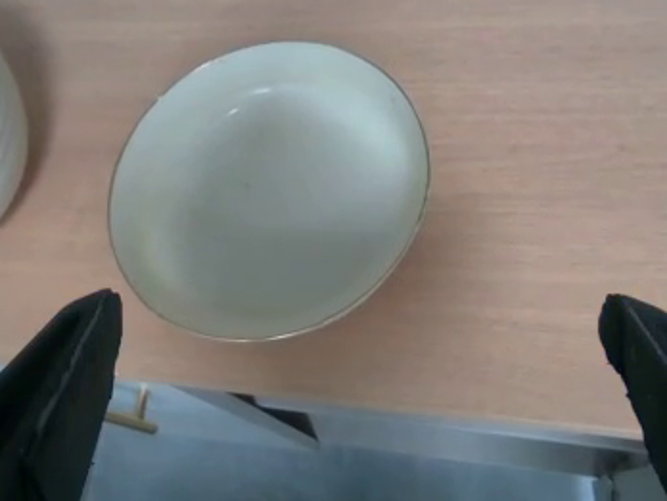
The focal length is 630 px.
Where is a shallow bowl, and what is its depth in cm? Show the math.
Position in the image: (267, 190)
Edges: (110, 191), (428, 191)
Span in pixels = 428 - 110 = 318 px
True span: about 14.3 cm
Distance from the camera = focal length * true span / span in pixels = 630 * 14.3 / 318 = 28.3 cm
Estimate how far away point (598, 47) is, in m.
0.28
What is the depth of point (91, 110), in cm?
32.9
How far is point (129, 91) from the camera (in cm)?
32.8
